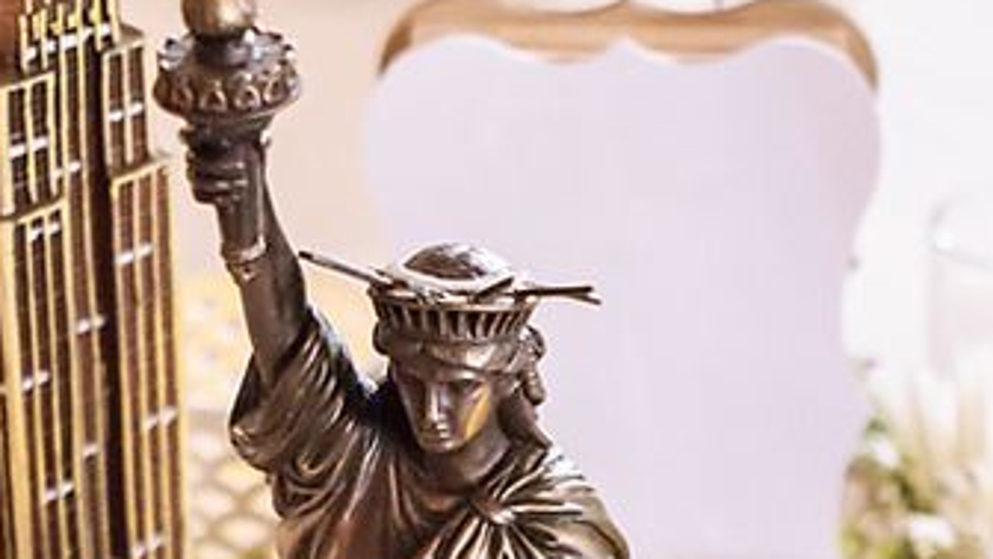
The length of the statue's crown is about 5.7 cm.
